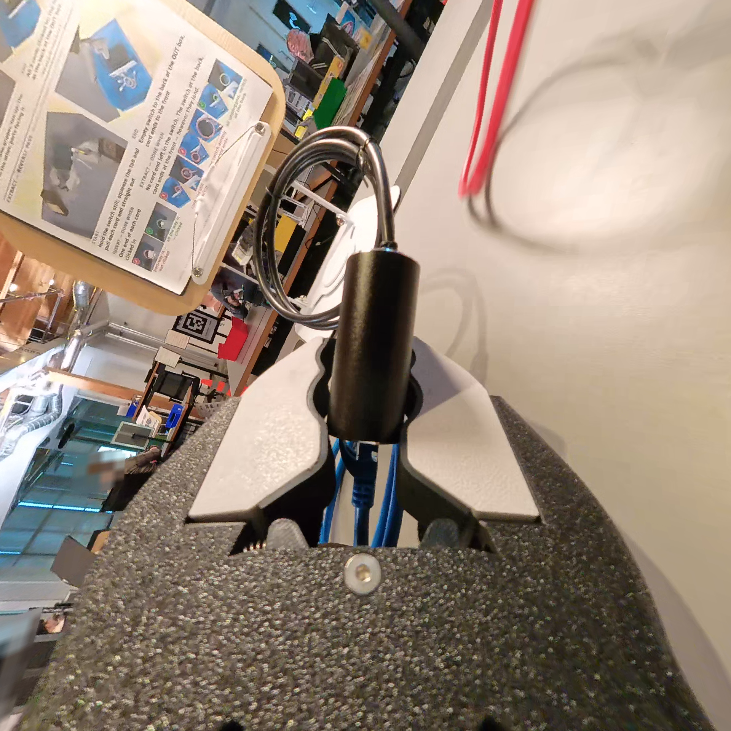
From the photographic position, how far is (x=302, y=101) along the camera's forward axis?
3240 mm

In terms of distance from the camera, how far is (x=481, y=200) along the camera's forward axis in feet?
0.78

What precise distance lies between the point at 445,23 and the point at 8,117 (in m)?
0.58

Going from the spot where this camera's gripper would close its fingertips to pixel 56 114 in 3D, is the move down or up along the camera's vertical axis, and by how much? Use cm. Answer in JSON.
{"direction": "up", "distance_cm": 26.9}

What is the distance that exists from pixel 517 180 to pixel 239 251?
2.05 meters

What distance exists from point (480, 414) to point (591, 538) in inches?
1.40

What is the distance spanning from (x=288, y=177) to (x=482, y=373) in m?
0.18

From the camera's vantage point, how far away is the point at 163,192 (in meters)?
0.38

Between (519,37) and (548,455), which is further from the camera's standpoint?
(519,37)

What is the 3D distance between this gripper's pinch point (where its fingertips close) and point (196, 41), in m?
0.45

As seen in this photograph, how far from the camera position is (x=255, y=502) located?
0.210 feet

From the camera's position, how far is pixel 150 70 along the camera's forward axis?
1.131 ft

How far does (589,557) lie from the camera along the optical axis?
0.182 ft

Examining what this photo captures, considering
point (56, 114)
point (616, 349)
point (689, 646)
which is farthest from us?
point (56, 114)

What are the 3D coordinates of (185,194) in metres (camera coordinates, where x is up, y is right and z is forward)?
(0.214, -0.225, 0.384)

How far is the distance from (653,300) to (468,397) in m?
0.10

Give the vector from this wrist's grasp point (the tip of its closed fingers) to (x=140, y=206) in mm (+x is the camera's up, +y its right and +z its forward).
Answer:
(184, -275, 232)

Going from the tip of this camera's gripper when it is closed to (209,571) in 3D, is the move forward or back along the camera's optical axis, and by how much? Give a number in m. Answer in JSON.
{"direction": "back", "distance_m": 0.093}

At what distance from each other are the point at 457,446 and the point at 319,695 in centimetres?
5.2

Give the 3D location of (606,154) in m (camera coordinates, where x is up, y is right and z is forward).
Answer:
(0.114, 0.130, 0.166)

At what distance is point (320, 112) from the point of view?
1.79 meters

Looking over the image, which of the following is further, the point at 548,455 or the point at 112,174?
the point at 112,174

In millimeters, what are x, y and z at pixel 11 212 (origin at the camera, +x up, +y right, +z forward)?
(177, -408, 354)

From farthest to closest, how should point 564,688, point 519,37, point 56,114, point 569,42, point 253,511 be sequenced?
1. point 56,114
2. point 519,37
3. point 569,42
4. point 253,511
5. point 564,688

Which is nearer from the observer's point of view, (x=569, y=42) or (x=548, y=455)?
(x=548, y=455)

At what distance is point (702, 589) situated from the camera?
9.0 cm

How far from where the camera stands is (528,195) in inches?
7.94
